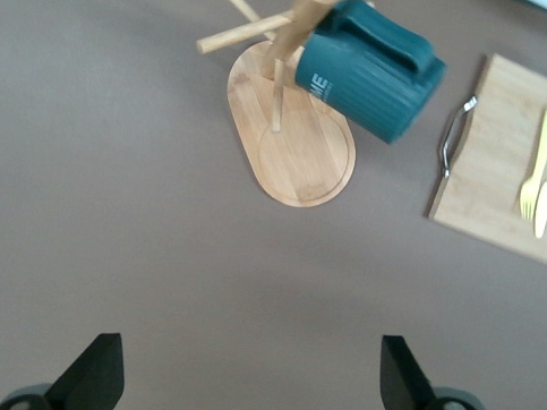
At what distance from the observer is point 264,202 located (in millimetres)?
581

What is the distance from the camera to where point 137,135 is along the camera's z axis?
550 mm

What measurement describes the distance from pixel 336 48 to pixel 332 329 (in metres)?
0.41

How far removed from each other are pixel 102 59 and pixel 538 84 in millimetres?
582

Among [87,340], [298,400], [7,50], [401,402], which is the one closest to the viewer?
[401,402]

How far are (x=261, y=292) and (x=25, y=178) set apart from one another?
0.33 meters

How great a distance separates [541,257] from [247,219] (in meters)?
0.43

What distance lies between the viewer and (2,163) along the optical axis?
532mm

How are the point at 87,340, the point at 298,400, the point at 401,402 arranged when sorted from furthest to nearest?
1. the point at 298,400
2. the point at 87,340
3. the point at 401,402

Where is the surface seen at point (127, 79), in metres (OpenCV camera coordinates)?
(-0.181, -0.155, 0.541)

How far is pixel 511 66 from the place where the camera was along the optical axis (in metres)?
0.59

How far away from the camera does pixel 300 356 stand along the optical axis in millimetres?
611

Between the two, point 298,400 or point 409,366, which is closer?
point 409,366

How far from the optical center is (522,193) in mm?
608

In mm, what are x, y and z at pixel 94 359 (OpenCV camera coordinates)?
(-53, 46, 131)

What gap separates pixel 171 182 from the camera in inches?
22.12

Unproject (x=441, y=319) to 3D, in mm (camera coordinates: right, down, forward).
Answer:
(243, 166, 633)

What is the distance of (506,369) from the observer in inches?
25.86

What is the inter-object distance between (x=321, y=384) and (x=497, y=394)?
10.89 inches

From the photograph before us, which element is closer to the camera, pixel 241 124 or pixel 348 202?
pixel 241 124

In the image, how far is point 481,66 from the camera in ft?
1.97

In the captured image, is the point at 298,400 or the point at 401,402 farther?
the point at 298,400

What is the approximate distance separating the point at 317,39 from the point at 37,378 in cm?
53.9
